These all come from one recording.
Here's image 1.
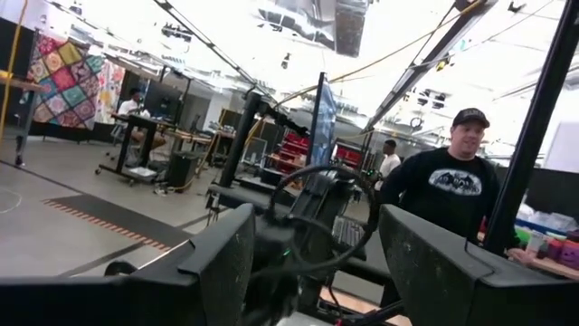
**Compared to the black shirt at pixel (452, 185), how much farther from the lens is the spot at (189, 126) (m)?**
3.8m.

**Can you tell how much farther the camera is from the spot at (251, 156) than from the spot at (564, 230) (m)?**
3.8m.

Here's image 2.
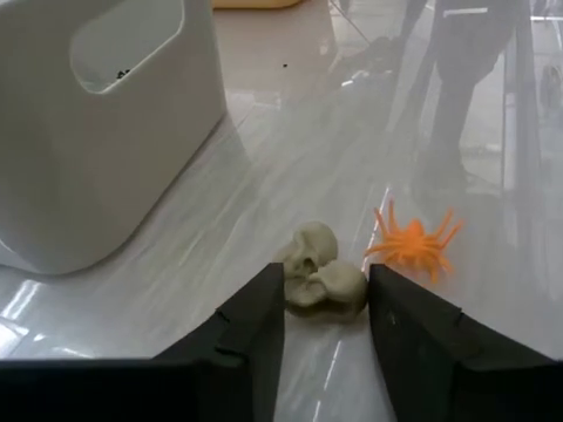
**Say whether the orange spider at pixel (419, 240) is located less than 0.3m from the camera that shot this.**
Yes.

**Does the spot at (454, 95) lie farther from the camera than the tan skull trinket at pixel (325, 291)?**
Yes.

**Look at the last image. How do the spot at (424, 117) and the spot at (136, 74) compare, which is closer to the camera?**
The spot at (136, 74).

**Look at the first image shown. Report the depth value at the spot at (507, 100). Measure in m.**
4.1m.

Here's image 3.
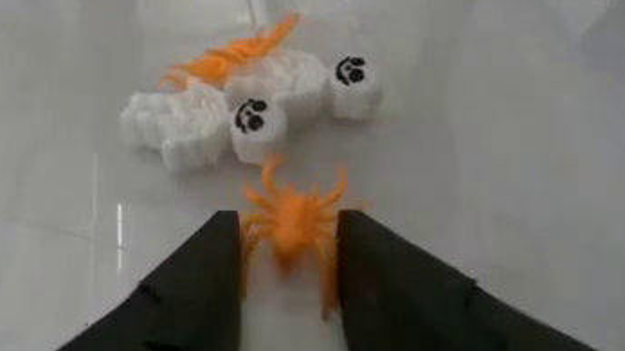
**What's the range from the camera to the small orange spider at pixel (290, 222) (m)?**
0.1m.

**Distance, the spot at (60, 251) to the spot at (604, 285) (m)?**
0.1m.

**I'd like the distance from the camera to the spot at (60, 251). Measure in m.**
0.1m.

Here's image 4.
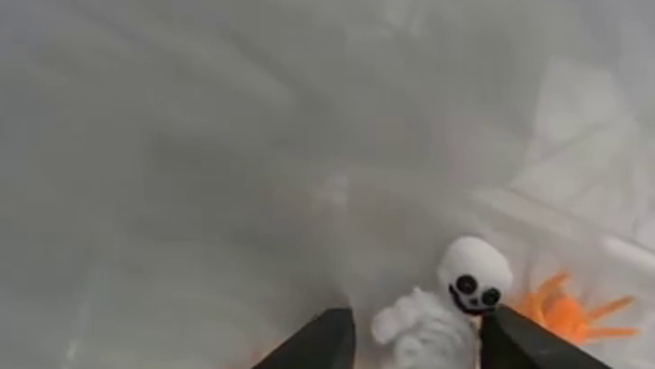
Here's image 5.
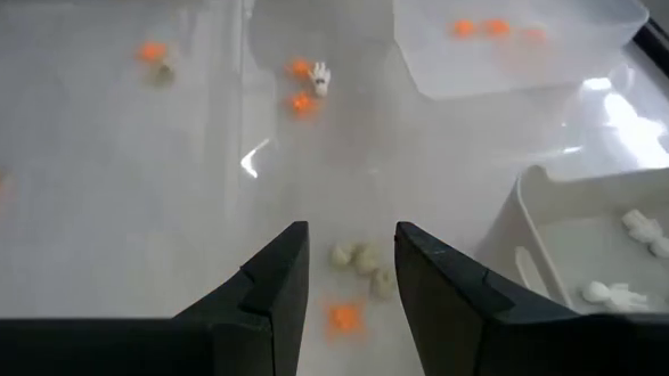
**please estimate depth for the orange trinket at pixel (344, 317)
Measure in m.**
0.2m.

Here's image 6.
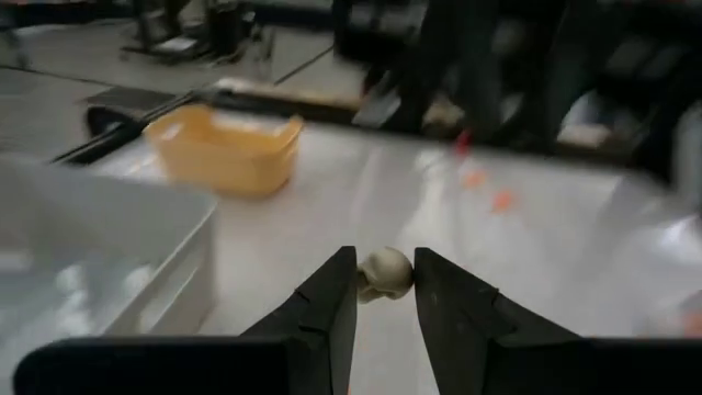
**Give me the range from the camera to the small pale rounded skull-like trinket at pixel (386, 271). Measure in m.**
0.1m.

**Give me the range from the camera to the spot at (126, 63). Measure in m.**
3.7m.

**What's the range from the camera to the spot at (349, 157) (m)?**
0.5m.

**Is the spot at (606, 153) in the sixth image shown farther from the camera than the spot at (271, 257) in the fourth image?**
Yes.

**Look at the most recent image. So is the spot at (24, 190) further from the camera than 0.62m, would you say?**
No.

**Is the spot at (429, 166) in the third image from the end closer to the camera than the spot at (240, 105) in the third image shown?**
Yes.

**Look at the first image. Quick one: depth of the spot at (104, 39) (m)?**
5.2m.

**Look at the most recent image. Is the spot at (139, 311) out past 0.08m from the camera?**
Yes.

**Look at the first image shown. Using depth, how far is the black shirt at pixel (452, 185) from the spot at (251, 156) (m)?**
4.6m.

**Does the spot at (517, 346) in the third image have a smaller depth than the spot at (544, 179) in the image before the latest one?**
Yes.

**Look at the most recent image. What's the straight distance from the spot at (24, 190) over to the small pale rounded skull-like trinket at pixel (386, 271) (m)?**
0.3m.

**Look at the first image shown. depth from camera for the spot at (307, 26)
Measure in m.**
3.8m.

